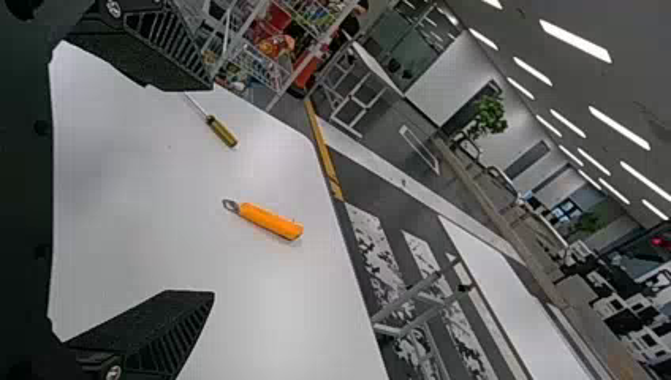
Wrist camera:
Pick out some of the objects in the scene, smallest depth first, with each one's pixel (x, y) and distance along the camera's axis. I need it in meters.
- white table: [141, 181], 0.481 m
- orange utility knife: [290, 230], 0.605 m
- yellow screwdriver: [222, 132], 0.688 m
- white table: [364, 53], 3.994 m
- green potted plant: [489, 119], 7.572 m
- green potted plant: [589, 224], 8.557 m

